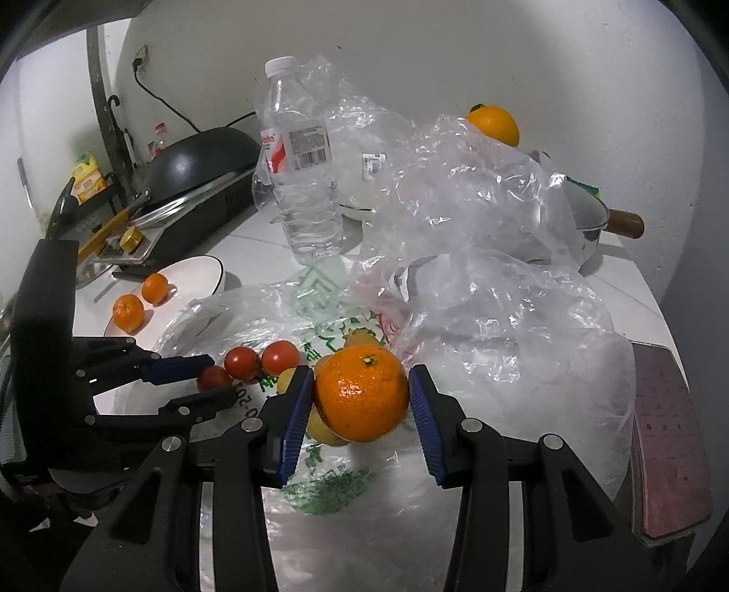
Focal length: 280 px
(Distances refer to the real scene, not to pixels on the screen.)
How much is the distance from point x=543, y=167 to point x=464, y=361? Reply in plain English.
That's roughly 12.4 cm.
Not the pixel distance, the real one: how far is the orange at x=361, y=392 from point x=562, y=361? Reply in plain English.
Straight line: 9.9 cm.
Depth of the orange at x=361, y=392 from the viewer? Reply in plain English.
Somewhere near 10.5 cm.
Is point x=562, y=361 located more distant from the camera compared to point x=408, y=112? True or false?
False.
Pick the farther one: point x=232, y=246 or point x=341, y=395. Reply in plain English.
Point x=232, y=246 is deeper.
